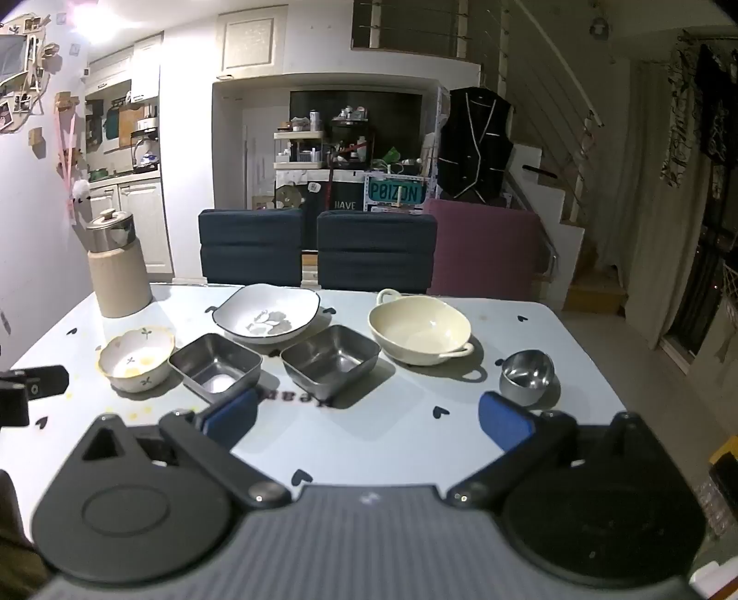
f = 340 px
Between point (541,400) and point (362,178), the lens is nearest to point (541,400).
As for point (122,129) and point (198,107), the farther away is point (122,129).
Between point (333,129) and point (212,251), the more distant from the lens is point (333,129).
Looking through the camera, point (525,208) is about 2.03 m away.
